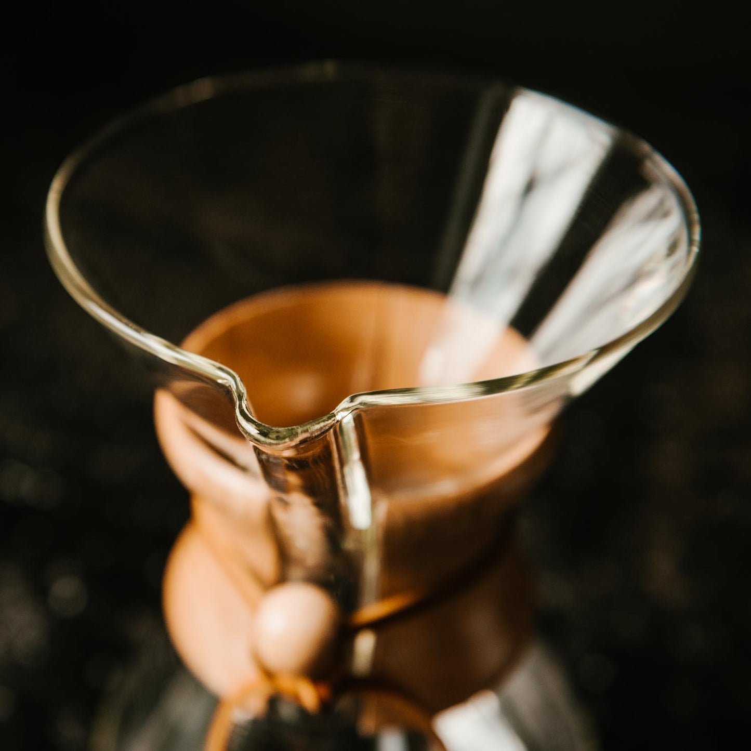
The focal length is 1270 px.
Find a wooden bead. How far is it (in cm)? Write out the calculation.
Location: (297, 630)
Opposite edges: (296, 674), (297, 581)
Apparent span = √((297 - 296)² + (674 - 581)²) = 93 px
True span ≈ 1.8 cm
Distance = focal length · true span / apparent span = 1270 · 1.8 / 93 = 24.6 cm
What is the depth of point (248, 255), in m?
0.32
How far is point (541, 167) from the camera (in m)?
0.28
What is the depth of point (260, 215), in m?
0.31
